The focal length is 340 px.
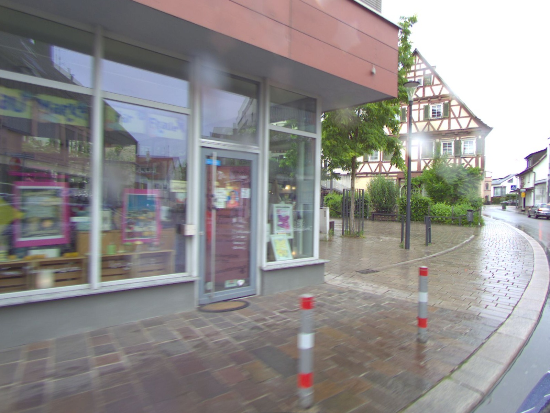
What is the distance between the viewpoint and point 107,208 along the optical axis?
13.8ft

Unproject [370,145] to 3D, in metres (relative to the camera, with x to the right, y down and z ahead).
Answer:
(3.32, -2.04, 11.79)

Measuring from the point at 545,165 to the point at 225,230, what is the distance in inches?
2190

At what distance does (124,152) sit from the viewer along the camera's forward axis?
4.15 meters

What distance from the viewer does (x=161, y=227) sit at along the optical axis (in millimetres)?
4690

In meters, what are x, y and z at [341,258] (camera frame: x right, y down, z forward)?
(1.63, 1.22, 8.35)

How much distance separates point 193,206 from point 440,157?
22897 millimetres

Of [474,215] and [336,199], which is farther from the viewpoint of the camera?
[336,199]

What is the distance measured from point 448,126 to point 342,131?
59.2 ft

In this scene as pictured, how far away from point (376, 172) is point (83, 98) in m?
27.8

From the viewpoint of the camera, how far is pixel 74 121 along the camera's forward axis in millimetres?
3816

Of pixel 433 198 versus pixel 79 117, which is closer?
pixel 79 117

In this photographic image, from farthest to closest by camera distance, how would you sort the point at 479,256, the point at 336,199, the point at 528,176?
1. the point at 528,176
2. the point at 336,199
3. the point at 479,256

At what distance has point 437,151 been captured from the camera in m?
23.6

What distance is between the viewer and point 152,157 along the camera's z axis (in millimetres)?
4366

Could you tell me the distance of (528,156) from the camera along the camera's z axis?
53.5 m

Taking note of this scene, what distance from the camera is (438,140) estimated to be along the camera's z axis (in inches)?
1051

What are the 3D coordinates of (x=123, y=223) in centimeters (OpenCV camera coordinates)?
(-192, 21, 441)

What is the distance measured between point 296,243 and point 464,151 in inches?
961

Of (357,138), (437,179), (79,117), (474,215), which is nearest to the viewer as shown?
(79,117)

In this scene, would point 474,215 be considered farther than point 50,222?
Yes

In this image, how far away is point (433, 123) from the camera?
87.6 feet

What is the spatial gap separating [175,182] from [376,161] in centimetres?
2690
